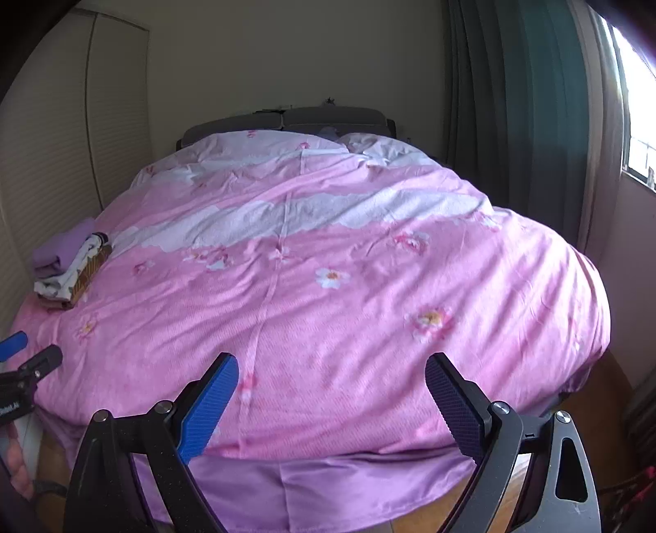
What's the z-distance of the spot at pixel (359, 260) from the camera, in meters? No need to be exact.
Looks like 0.47 meters.
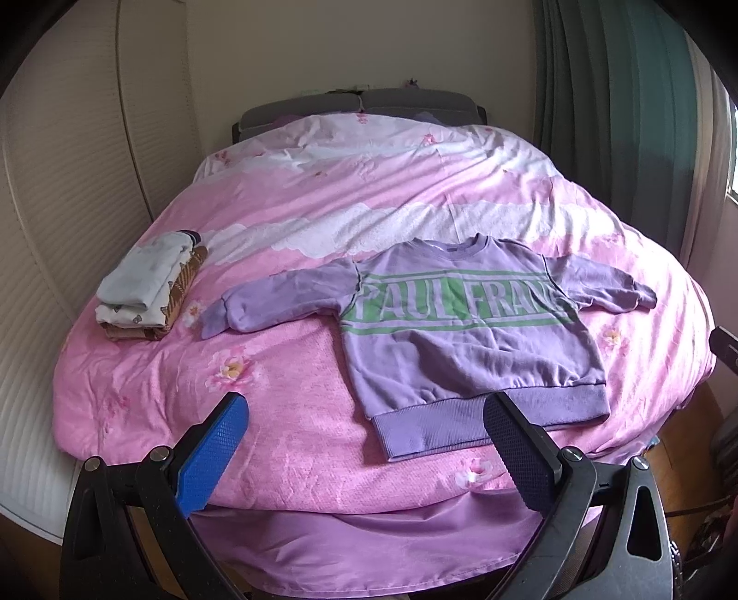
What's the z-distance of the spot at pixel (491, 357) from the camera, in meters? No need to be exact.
Looks like 0.33 meters.
